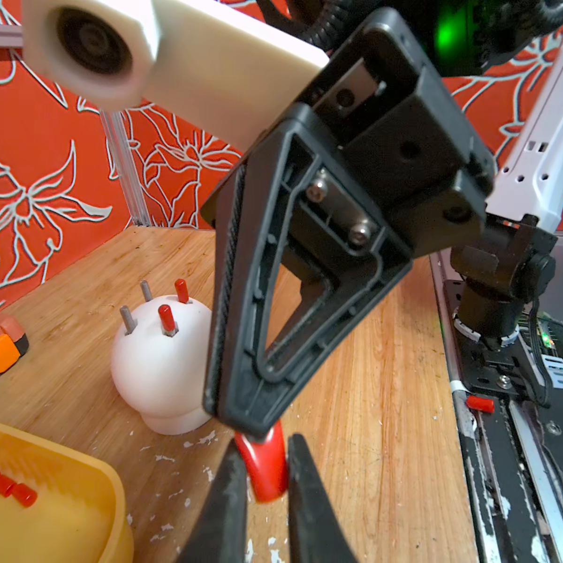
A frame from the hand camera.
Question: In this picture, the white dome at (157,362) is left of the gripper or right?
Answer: Left.

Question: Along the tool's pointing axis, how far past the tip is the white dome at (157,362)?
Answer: 0.154 meters.

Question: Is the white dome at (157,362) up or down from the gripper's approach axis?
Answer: Down.

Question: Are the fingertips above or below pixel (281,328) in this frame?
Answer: Below.

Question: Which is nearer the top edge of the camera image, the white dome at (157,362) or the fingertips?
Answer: The white dome at (157,362).

